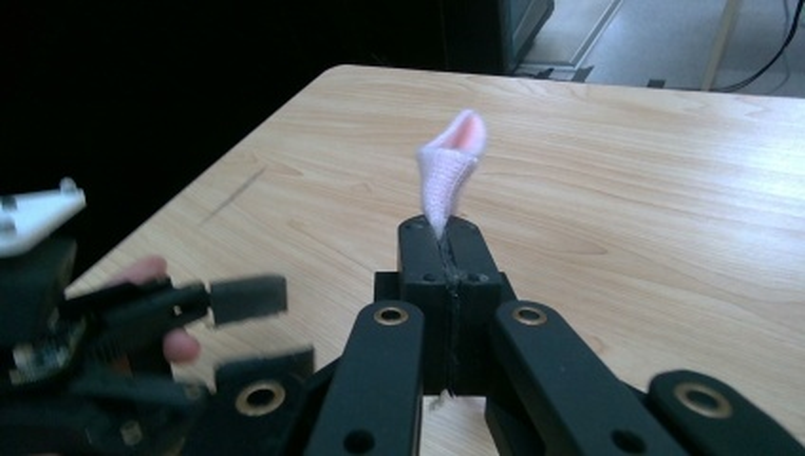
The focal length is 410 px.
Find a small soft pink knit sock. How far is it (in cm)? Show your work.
Position in the image: (439, 194)
Edges: (418, 156), (466, 180)
Size in the image = √((466 − 418)² + (180 − 156)²) = 54 px
True size ≈ 1.7 cm
Distance from the camera = focal length × true size / size in the image = 410 × 1.7 / 54 = 12.9 cm
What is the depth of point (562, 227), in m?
0.28
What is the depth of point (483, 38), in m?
1.34
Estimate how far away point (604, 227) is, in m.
0.27
